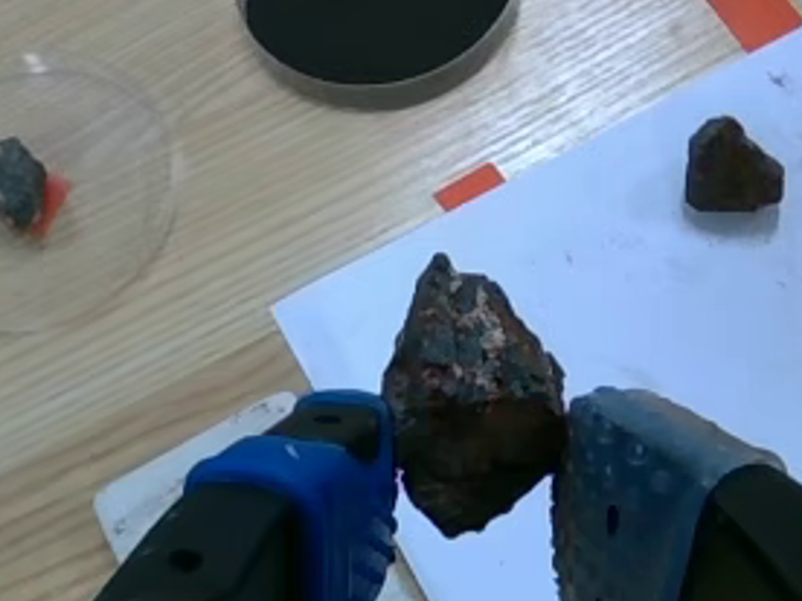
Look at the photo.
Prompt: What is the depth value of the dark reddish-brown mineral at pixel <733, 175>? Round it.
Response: 0.30 m

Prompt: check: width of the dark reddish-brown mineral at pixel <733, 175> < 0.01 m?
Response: no

